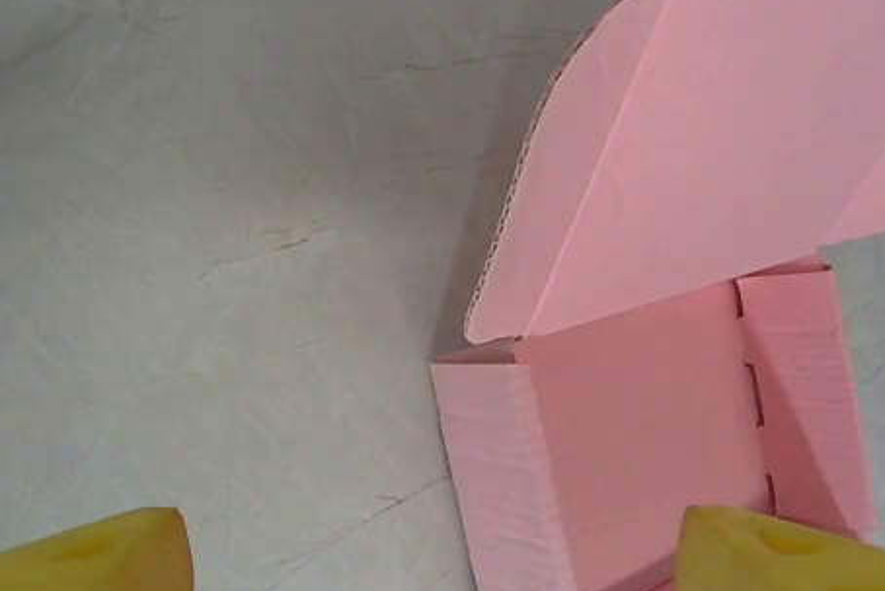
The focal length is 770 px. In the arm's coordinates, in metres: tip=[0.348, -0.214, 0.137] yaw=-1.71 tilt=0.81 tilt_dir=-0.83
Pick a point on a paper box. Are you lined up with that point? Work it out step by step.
Paper box: at (823, 53)
Spot straight below the gripper: (170, 459)
Error right in the picture ≈ 0.130 m
Error up in the picture ≈ 0.099 m
Picture right, in the arm's axes = (cos(yaw), sin(yaw)) = (cos(-1.71), sin(-1.71)) = (-0.139, -0.990)
Picture up, in the arm's axes = (-sin(yaw), cos(yaw)) = (0.990, -0.139)
Move = error right · picture right + error up · picture up = 0.130 · (-0.139, -0.990) + 0.099 · (0.990, -0.139) = (0.080, -0.142) m
Goal = tip + move = (0.348, -0.214) + (0.080, -0.142) = (0.428, -0.356) m
Distance to move = √(0.080² + (-0.142)²) = 0.163 m
Lined up (within 0.02 m)? 0.163 ≥ 0.02, so no
